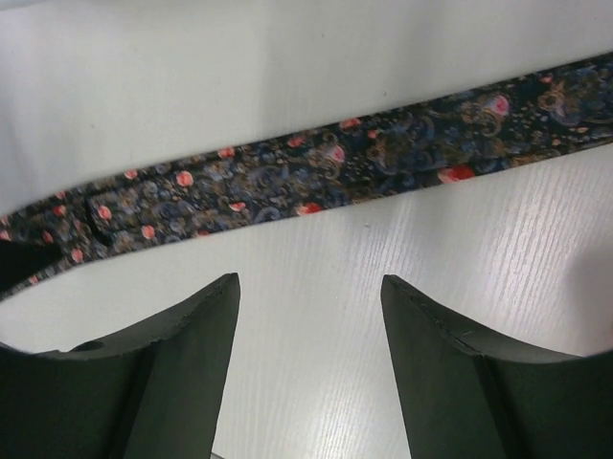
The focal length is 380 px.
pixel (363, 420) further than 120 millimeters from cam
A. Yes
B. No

A

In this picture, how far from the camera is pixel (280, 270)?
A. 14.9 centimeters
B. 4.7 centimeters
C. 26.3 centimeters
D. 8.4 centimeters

C

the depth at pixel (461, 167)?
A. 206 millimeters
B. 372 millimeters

A

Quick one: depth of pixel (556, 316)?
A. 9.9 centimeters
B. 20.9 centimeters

B

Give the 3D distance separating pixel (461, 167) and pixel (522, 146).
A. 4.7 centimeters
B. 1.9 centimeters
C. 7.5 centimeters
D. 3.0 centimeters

D

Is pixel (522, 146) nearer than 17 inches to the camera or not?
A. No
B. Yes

B

